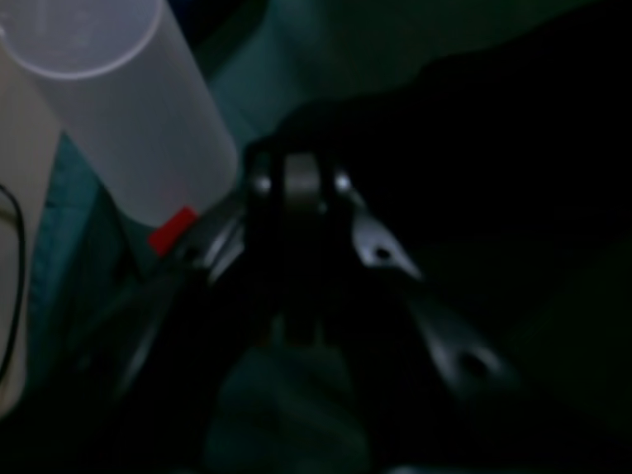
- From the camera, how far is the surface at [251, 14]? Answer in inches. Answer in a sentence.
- I'd say 12.6 inches.
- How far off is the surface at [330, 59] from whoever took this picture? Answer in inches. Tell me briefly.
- 12.3 inches from the camera.
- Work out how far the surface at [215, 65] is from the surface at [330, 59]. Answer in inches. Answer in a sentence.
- I get 3.2 inches.
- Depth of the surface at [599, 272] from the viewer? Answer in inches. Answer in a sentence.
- Its depth is about 10.6 inches.
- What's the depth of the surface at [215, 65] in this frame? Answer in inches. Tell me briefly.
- Close to 12.2 inches.
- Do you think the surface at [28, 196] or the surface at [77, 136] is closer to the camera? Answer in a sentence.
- It looks like the surface at [77, 136] is nearer.
